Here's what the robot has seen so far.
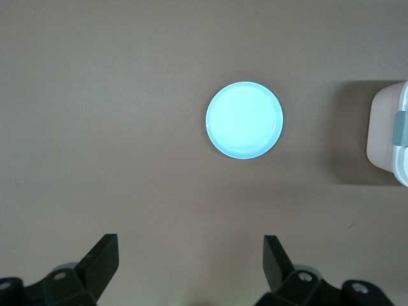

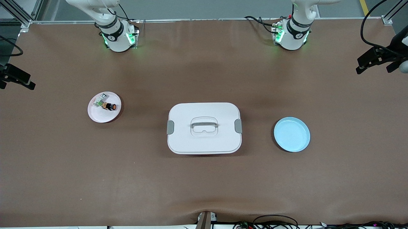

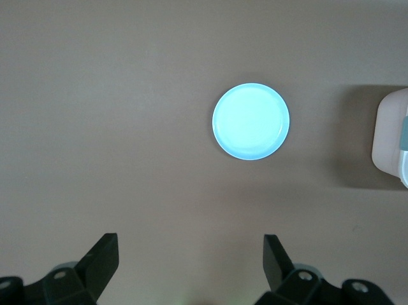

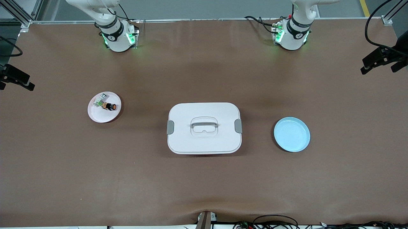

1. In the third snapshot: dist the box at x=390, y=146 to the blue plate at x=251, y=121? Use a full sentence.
The segment joining the box at x=390, y=146 and the blue plate at x=251, y=121 has a length of 12.0 inches.
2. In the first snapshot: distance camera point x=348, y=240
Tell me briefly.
The z-distance from the camera to point x=348, y=240 is 25.6 inches.
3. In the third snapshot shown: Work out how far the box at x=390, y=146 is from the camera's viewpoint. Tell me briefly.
The scene depth at the box at x=390, y=146 is 20.6 inches.
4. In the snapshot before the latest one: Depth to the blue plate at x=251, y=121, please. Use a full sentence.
The estimated depth of the blue plate at x=251, y=121 from the camera is 24.1 inches.
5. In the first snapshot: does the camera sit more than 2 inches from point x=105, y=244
Yes
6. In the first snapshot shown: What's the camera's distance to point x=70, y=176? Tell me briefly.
The depth of point x=70, y=176 is 25.9 inches.
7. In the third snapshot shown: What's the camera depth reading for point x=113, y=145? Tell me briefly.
The camera sees point x=113, y=145 at a depth of 25.2 inches.
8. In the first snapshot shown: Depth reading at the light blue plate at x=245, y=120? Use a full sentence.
The range from the camera to the light blue plate at x=245, y=120 is 24.1 inches.
